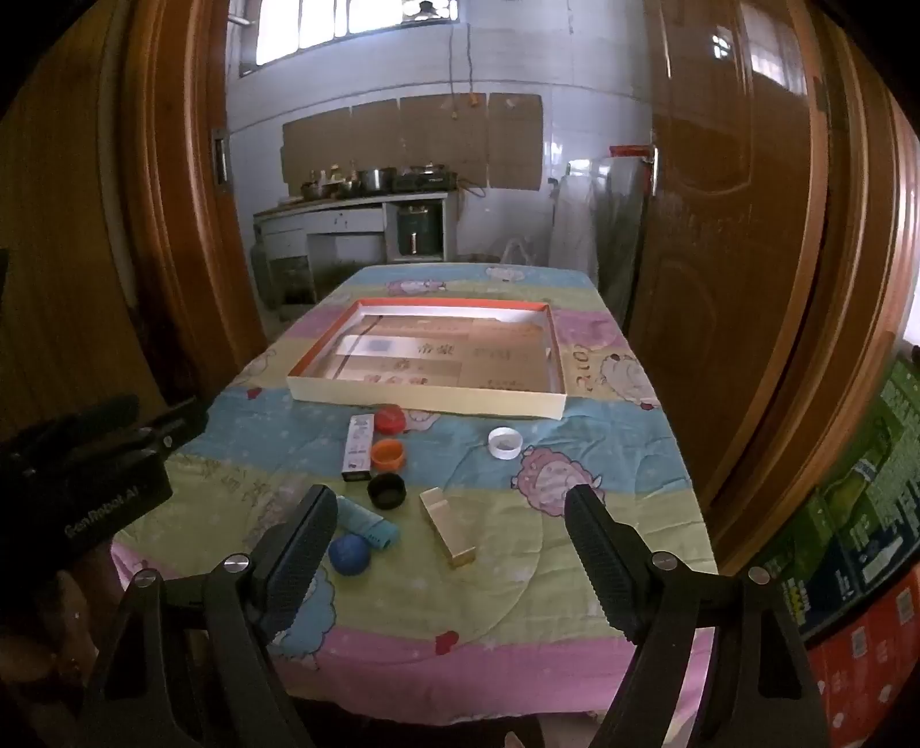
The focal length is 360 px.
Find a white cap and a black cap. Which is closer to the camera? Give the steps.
White cap: at (505, 443), depth ≈ 31.2 cm
Black cap: at (387, 491), depth ≈ 27.0 cm
Depths: 27.0 < 31.2
Answer: black cap
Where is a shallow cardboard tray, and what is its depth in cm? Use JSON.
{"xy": [426, 403], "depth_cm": 35.5}
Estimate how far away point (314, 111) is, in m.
1.729
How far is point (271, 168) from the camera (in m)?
1.987
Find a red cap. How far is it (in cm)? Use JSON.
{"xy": [390, 419], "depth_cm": 33.9}
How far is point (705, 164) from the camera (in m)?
0.531
